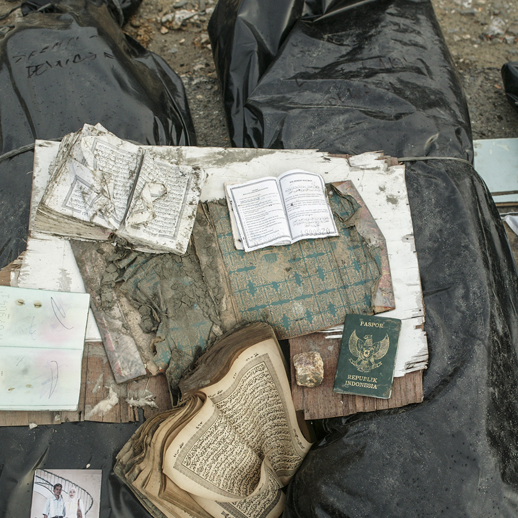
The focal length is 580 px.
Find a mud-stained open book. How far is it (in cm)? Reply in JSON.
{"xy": [220, 450], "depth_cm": 80.5}
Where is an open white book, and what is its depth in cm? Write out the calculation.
Pixel: (118, 194)
Opposite edges: (51, 179), (195, 211)
Size in pixels = sqrt((195 - 51)^2 + (211 - 179)^2) = 148 px
True size ≈ 22.3 cm
Distance = focal length * true size / size in pixels = 580 * 22.3 / 148 = 87.4 cm
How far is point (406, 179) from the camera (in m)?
0.969
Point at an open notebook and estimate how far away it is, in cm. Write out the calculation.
Pixel: (36, 350)
Opposite edges: (21, 410), (49, 290)
Size in pixels = sqrt((49 - 21)^2 + (410 - 290)^2) = 123 px
True size ≈ 17.6 cm
Distance = focal length * true size / size in pixels = 580 * 17.6 / 123 = 83.0 cm
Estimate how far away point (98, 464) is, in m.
0.815
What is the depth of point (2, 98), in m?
1.011
